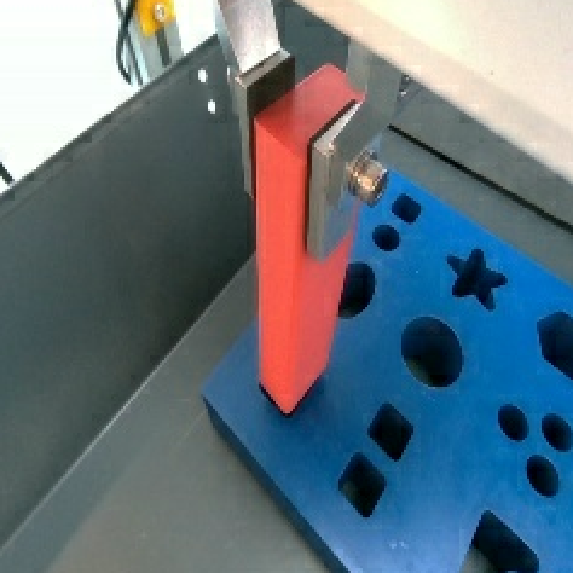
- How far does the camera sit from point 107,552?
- Approximately 25.9 cm.
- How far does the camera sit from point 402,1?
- Approximately 7.0 cm.
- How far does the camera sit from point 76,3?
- Approximately 40.2 cm.
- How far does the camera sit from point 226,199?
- Approximately 33.3 cm.
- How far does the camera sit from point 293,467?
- Approximately 23.5 cm.
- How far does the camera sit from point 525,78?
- Approximately 6.2 cm.
